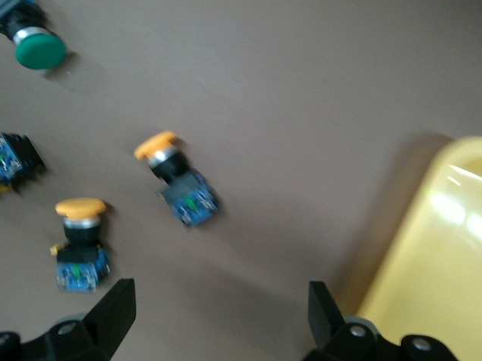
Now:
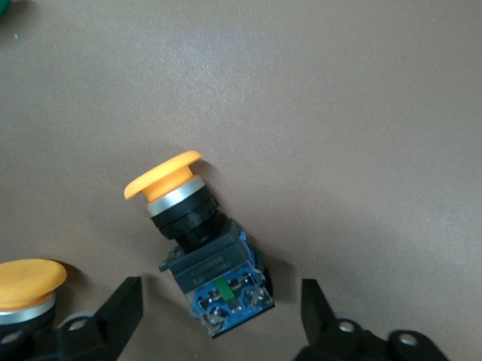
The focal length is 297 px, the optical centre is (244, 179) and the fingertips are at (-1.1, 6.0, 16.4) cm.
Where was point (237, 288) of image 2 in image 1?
[196, 201]
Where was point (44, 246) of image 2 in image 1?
[91, 192]
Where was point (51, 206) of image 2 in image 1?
[93, 168]
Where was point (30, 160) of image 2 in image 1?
[79, 143]
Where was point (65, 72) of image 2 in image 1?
[97, 92]
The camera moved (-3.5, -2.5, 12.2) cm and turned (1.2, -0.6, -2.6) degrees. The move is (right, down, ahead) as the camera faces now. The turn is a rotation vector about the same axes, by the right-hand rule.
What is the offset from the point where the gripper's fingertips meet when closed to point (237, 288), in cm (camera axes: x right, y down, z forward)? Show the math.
Same point in image 1: (196, 201)
Lens distortion: small
Corrected for the turn = (196, 201) rotated by (-1.2, 0.6, 2.6) degrees = (198, 205)
Parallax in y = 205 - 288 = -83 px
Pixels from centre = 205 - 179 = 26 px
Depth = (focal length * move down - pixels from centre * move ahead) / parallax = (297 * (-2.5) - 26 * 12.2) / (-83) = (-742.5 - 317.2) / (-83) = -1059.7 / (-83) = 12.8 cm
Right of the camera = (x - centre x) * depth / focal length = (237 - 244) * 12.8 / 297 = -0.3 cm
Down from the camera = (y - centre y) * depth / focal length = (288 - 179) * 12.8 / 297 = 4.7 cm
Offset = (right, down, depth) - fingertips = (-0.3, 4.7, 12.8) - (-1.1, 6.0, 16.4) = (0.8, -1.3, -3.6) cm
Between the fingers? maybe
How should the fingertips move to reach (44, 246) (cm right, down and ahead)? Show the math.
Same point in image 1: (91, 192)
Lens distortion: small
Corrected for the turn = (91, 192) rotated by (-1.2, 0.6, 2.6) degrees = (94, 191)
Parallax in y = 191 - 246 = -55 px
Pixels from centre = 191 - 179 = 12 px
Depth = (focal length * move down - pixels from centre * move ahead) / parallax = (297 * (-2.5) - 12 * 12.2) / (-55) = (-742.5 - 146.4) / (-55) = -888.9 / (-55) = 16.2 cm
Right of the camera ~ -11.1 cm
Down from the camera ~ 3.7 cm
Offset = (right, down, depth) - fingertips = (-11.1, 3.7, 16.2) - (-1.1, 6.0, 16.4) = (-10.0, -2.3, -0.2) cm
Between the fingers? no
